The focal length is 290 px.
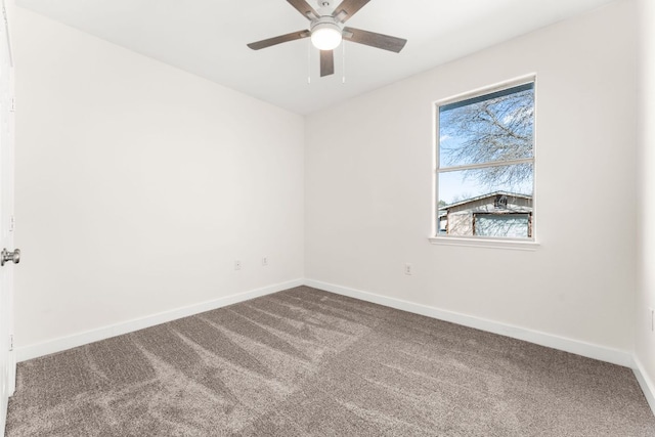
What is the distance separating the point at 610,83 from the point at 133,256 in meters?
4.17

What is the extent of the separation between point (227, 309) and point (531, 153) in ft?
11.2

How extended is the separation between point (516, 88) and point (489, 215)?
1178mm

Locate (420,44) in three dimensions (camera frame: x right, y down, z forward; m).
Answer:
(0.83, -1.57, 2.58)

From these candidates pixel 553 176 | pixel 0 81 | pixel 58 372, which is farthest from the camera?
pixel 553 176

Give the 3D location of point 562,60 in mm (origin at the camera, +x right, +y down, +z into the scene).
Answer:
(1869, -1254, 2281)

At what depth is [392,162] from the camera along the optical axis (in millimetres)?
3371

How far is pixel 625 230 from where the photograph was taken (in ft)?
6.73

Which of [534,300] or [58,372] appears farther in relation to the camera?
[534,300]

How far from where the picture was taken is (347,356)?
7.25 feet

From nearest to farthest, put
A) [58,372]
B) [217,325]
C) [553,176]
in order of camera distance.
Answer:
[58,372] < [553,176] < [217,325]

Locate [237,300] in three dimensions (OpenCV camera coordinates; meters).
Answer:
(-1.09, 1.00, 3.50)

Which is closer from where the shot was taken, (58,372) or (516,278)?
(58,372)

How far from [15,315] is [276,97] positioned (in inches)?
127

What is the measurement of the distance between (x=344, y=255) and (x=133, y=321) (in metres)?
2.41

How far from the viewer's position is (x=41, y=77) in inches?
86.8

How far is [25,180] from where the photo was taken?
214 centimetres

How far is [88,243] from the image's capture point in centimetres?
244

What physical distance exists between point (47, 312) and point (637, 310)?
434 centimetres

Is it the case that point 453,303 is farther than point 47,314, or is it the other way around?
point 453,303

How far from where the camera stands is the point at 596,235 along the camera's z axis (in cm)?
216

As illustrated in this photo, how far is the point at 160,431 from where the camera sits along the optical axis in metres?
1.44

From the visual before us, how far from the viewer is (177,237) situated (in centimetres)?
302
